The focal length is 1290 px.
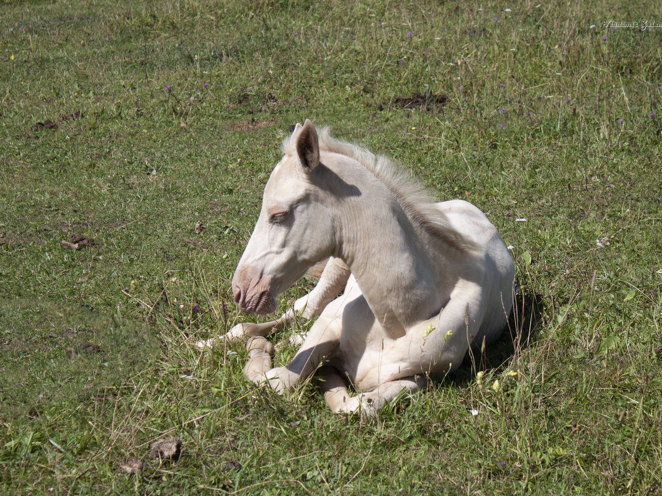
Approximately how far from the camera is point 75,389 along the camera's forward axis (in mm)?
6900

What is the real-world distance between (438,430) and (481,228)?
1.96 m

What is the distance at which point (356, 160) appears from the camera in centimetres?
663

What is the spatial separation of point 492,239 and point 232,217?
4.18 meters

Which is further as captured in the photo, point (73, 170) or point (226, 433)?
point (73, 170)

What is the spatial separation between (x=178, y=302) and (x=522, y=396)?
3.07 m

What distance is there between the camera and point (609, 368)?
6.94 meters

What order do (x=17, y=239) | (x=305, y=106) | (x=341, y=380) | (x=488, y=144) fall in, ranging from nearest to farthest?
(x=341, y=380)
(x=17, y=239)
(x=488, y=144)
(x=305, y=106)

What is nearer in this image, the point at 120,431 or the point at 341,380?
the point at 120,431

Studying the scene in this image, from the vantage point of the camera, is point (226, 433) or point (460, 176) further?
point (460, 176)

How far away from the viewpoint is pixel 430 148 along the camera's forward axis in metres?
13.8

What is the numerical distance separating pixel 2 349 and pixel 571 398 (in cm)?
318

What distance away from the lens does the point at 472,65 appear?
54.1ft

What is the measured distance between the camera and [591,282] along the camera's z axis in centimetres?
839

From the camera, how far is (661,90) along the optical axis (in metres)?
14.8

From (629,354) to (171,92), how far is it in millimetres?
10683

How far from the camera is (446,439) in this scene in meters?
6.24

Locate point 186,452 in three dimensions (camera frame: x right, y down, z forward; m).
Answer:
(-0.67, 0.95, 6.01)

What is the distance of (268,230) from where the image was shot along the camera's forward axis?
6206 millimetres

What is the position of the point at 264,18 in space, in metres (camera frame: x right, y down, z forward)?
(-1.05, -3.62, 20.39)

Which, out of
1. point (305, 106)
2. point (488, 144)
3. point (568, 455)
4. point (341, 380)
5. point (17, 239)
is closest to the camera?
point (568, 455)

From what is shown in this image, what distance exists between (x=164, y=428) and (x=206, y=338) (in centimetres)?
174

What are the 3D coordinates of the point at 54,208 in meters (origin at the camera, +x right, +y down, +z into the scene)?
(-2.61, -0.37, 12.18)
